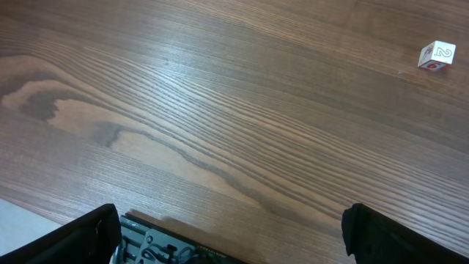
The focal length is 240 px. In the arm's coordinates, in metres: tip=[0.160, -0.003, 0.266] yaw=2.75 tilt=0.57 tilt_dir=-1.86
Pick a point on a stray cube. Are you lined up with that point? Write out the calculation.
Stray cube: at (437, 54)
Spot straight below the gripper: (244, 174)
Error right in the picture ≈ 0.280 m
Error up in the picture ≈ 0.178 m
Picture right, in the arm's axes = (cos(yaw), sin(yaw)) = (cos(2.75), sin(2.75)) = (-0.924, 0.382)
Picture up, in the arm's axes = (-sin(yaw), cos(yaw)) = (-0.382, -0.924)
Move = error right · picture right + error up · picture up = 0.280 · (-0.924, 0.382) + 0.178 · (-0.382, -0.924) = (-0.327, -0.058) m
Target = tip + move = (0.160, -0.003) + (-0.327, -0.058) = (-0.167, -0.061) m
Distance to move = √((-0.327)² + (-0.058)²) = 0.332 m
Lined up (within 0.02 m)? 0.332 ≥ 0.02, so no
